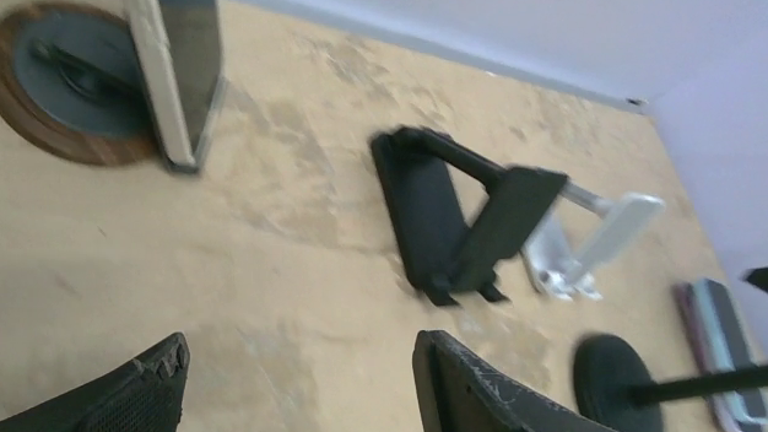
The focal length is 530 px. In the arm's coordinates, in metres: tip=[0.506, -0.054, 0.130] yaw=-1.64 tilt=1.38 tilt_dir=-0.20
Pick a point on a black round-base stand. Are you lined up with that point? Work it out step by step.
Black round-base stand: pixel (611, 371)
Going straight down, the gripper lands at: (174, 416)
Offset right in the picture ~ 0.347 m
Offset up in the picture ~ 0.074 m
Picture right, in the arm's axes = (cos(yaw), sin(yaw)) = (cos(-1.64), sin(-1.64)) = (-0.069, -0.998)
Picture up, in the arm's axes = (-sin(yaw), cos(yaw)) = (0.998, -0.069)
Move = offset right * picture right + offset up * picture up = 0.347 * (-0.069, -0.998) + 0.074 * (0.998, -0.069) = (0.050, -0.351) m
Target = tip + move = (0.506, -0.054) + (0.050, -0.351) = (0.556, -0.405) m
Distance to move = sqrt(0.050**2 + (-0.351)**2) = 0.355 m
Lined up (within 0.02 m)? 0.355 >= 0.02, so no
